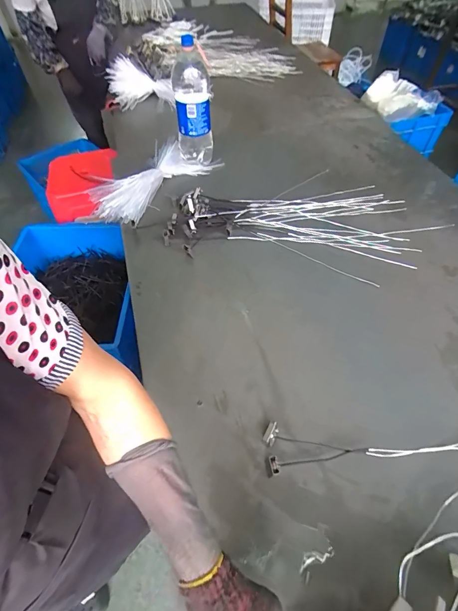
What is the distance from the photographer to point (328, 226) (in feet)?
2.85

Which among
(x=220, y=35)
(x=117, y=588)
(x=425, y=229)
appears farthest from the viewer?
(x=220, y=35)

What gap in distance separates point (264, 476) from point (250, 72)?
1677mm

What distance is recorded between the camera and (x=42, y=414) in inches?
10.63

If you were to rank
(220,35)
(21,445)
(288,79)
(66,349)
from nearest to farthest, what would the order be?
(21,445) < (66,349) < (288,79) < (220,35)

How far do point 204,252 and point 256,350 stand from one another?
295 mm

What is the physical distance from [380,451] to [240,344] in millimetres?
306

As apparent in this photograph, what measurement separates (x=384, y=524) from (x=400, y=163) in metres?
0.95

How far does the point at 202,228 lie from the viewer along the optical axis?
0.87 m

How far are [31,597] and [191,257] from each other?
0.63 m

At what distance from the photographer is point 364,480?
1.684ft

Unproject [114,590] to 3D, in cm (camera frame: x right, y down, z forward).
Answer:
(-35.4, 88.1, 101.0)

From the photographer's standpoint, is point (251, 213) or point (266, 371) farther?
point (251, 213)

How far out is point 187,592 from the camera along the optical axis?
336mm

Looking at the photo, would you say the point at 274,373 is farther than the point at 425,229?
No

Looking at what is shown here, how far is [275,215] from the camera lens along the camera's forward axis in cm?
89.3

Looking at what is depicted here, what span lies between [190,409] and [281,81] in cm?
163.4

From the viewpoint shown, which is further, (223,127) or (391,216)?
(223,127)

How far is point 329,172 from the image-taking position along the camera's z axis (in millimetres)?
1027

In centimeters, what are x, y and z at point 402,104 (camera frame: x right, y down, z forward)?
(68.4, -79.2, 128.6)

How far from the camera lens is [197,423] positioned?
0.58 meters

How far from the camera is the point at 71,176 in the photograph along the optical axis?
1.30 metres

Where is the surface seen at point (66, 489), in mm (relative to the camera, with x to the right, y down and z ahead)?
(-172, 194, 345)
